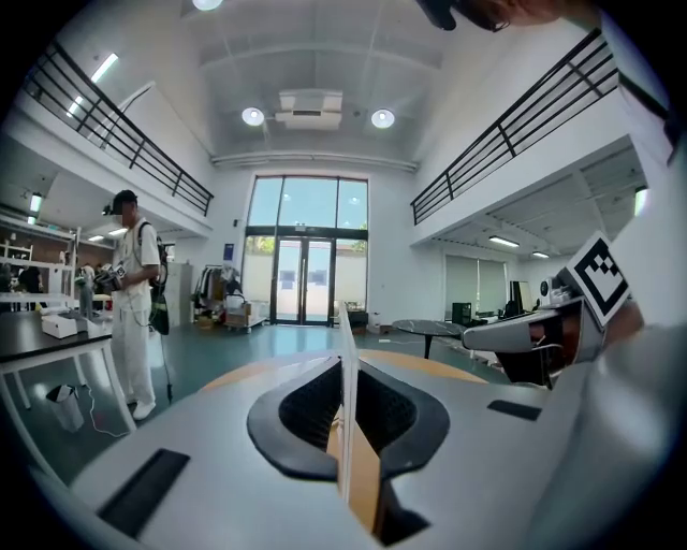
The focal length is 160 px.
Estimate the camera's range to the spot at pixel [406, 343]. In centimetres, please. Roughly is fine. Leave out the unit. 284
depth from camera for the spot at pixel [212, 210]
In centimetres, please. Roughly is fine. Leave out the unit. 349
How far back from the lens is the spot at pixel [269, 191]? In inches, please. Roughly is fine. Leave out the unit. 154
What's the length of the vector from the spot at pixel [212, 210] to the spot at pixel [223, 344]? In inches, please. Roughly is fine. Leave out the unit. 138
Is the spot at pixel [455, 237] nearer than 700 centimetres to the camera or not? Yes
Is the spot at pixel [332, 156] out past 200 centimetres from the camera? Yes
